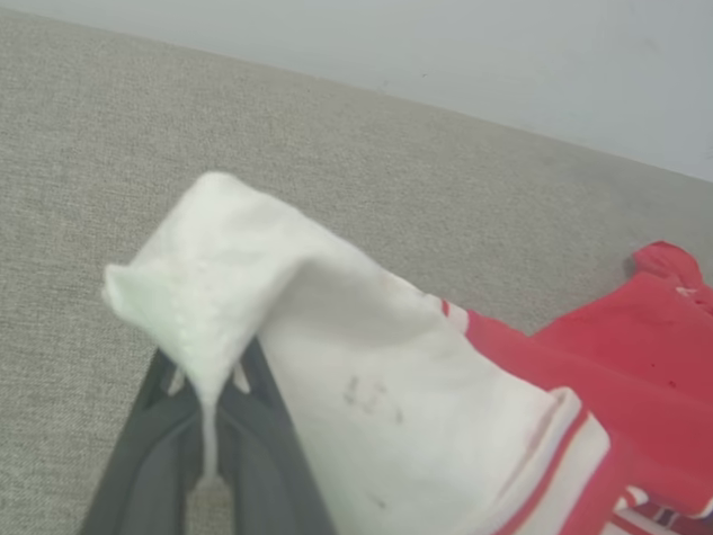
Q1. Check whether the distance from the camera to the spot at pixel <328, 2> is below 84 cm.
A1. Yes.

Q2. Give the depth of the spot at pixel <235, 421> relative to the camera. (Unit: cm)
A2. 7.3 cm.

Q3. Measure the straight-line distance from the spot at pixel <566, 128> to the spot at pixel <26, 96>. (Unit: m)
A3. 0.652 m.

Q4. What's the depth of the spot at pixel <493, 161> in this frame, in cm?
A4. 43.1 cm.

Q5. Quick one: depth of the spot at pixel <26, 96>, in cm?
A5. 26.5 cm.

